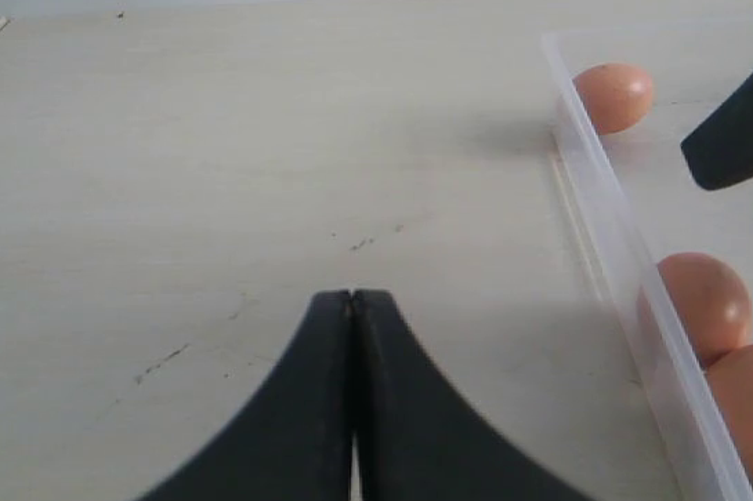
Input: In which direction and by how much should the end effector translate sideways to align with the egg located at column 616, row 93? Answer in millimeters. Positive means right.
Output: 160
Input: how far ahead along the gripper direction is the egg located at column 616, row 93
Answer in millimeters.
Output: 294
